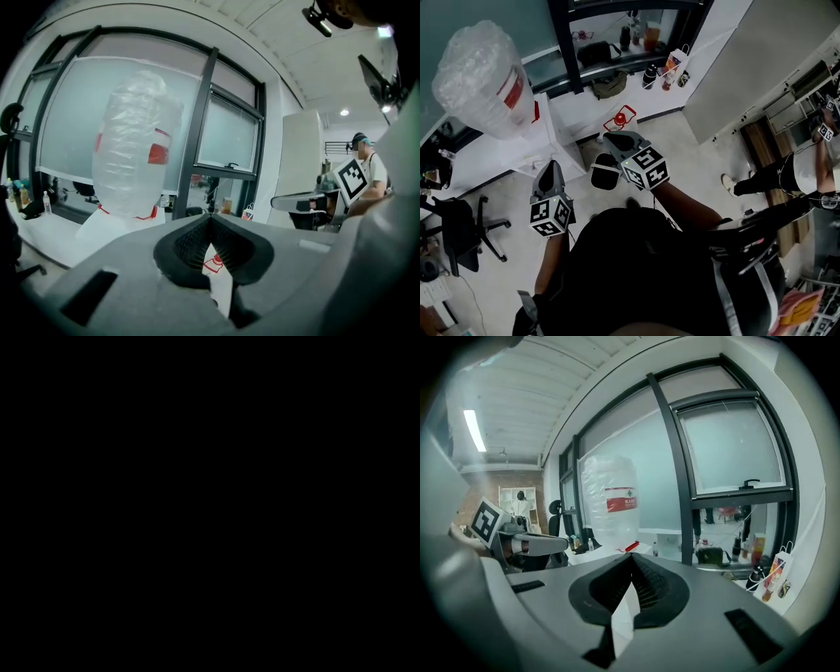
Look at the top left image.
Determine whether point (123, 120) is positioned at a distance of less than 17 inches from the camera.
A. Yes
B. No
A
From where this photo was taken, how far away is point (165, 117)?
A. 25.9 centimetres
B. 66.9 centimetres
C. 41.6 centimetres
A
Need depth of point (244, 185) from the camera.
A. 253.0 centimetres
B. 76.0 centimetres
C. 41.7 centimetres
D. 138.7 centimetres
D
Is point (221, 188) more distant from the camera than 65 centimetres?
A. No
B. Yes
B
